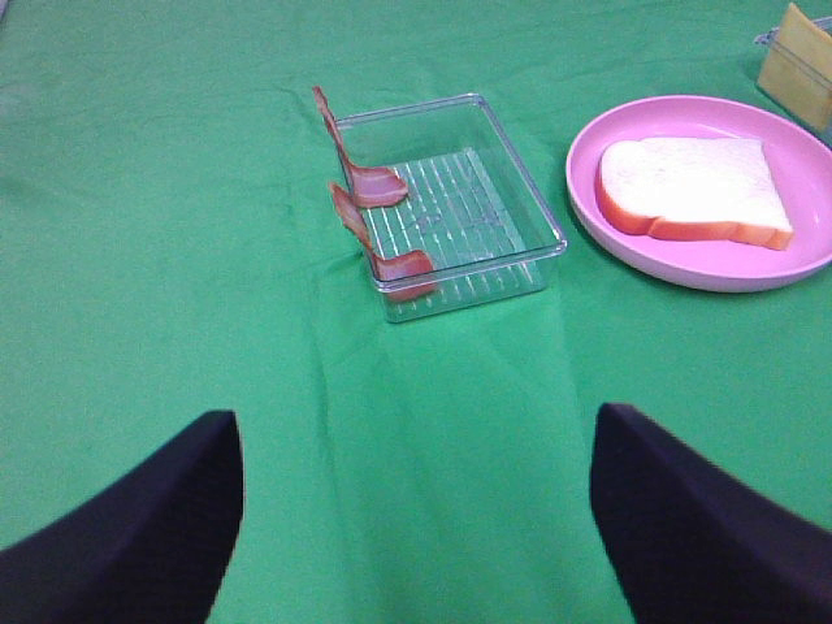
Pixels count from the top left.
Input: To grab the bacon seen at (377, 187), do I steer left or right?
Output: Left
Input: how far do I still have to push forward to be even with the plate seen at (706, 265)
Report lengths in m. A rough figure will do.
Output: Roughly 0.33 meters
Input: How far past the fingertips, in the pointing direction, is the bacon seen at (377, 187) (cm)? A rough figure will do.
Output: Roughly 43 centimeters
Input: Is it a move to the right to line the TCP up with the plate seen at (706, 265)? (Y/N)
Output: Y
